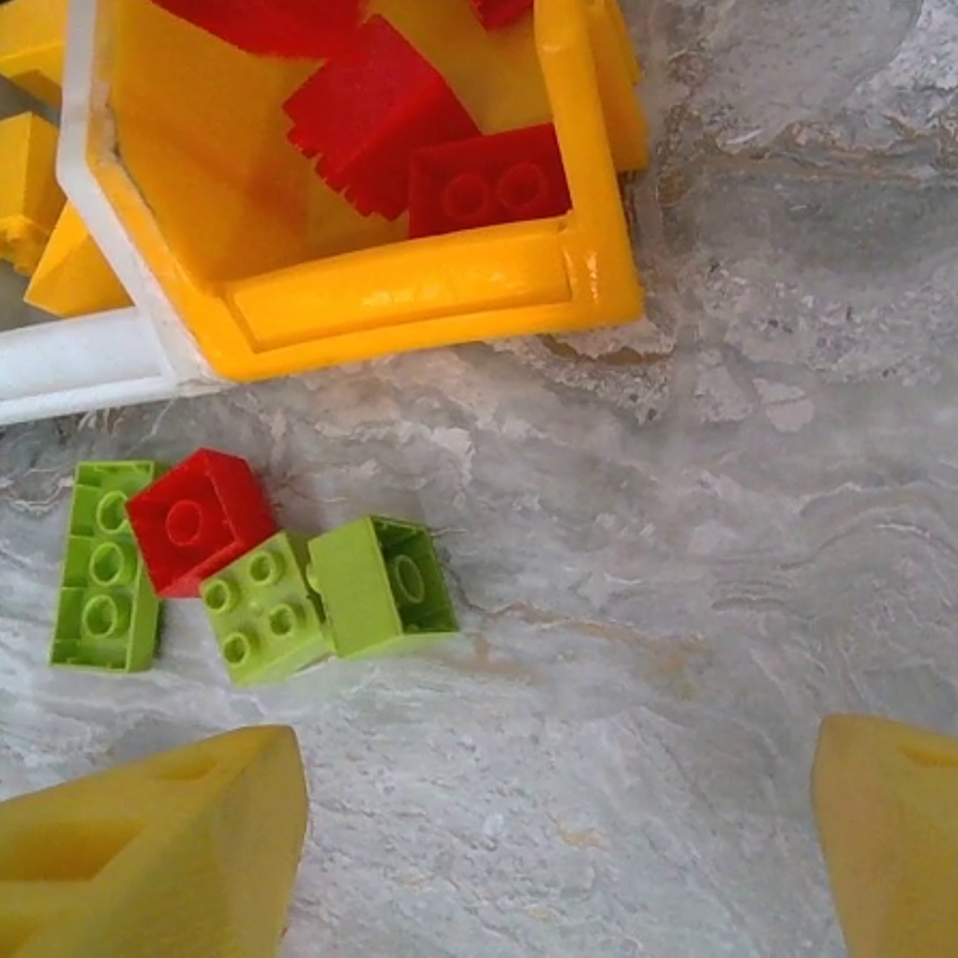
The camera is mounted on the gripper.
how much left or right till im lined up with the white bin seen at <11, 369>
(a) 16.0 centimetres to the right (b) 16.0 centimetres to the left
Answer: b
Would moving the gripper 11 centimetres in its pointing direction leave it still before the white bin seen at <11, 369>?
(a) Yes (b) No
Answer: a
